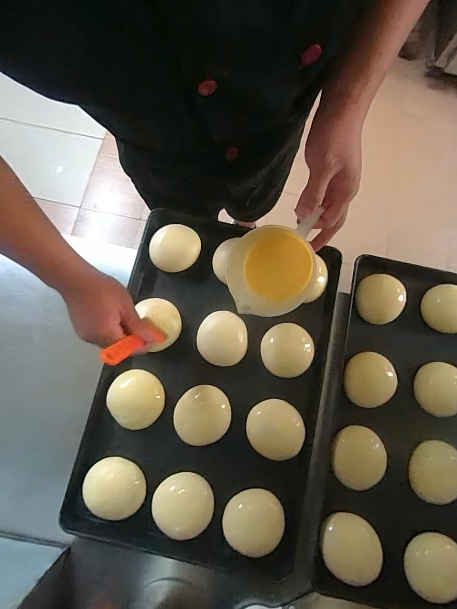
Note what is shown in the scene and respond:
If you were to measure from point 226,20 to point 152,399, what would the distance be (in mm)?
528

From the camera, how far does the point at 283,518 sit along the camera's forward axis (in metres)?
0.52

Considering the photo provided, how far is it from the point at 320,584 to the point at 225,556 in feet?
0.52

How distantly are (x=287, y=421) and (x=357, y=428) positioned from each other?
0.13 m

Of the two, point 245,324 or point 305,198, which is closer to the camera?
point 305,198

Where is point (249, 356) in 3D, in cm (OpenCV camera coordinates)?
(4.0, 9.9, 57.7)

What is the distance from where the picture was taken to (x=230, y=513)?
1.710ft

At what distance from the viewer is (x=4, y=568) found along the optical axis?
437mm

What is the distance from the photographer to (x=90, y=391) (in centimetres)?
60.4

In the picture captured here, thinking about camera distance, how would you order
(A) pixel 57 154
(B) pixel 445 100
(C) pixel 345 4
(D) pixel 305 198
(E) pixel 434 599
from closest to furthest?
(C) pixel 345 4 → (D) pixel 305 198 → (E) pixel 434 599 → (A) pixel 57 154 → (B) pixel 445 100

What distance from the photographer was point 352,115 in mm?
319

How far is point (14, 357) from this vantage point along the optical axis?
0.58 metres

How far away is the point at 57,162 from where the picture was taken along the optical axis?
1.45 meters

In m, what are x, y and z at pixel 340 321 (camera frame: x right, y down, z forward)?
(0.214, 0.033, 0.577)

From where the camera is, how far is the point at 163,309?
0.57 m

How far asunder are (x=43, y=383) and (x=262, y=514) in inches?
18.60

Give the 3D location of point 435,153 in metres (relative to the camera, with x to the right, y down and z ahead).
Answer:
(1.192, -0.868, 1.734)

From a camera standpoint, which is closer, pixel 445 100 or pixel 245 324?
pixel 245 324

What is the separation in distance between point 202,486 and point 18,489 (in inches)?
13.21

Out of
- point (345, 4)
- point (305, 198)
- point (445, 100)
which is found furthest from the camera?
point (445, 100)

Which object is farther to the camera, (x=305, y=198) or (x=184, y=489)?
(x=184, y=489)

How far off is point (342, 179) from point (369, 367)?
1.230ft

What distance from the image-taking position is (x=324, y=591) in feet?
1.60
